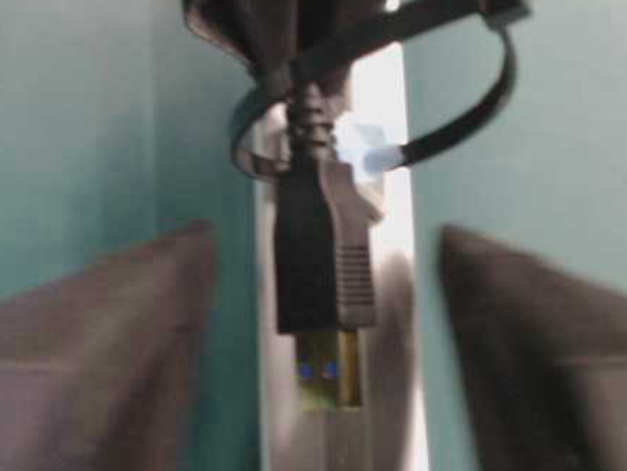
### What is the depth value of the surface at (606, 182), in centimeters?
approximately 21.1 cm

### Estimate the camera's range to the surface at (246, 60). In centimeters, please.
approximately 15.1 cm

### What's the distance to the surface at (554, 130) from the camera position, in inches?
approximately 8.4 in

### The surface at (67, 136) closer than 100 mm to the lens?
no

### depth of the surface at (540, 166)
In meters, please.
approximately 0.211 m

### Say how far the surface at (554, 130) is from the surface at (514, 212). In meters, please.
approximately 0.023 m

